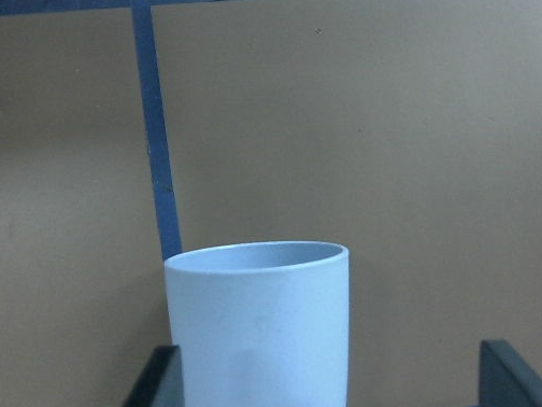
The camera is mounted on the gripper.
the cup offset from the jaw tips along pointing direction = 0.018 m.
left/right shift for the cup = Left: 0.023 m.
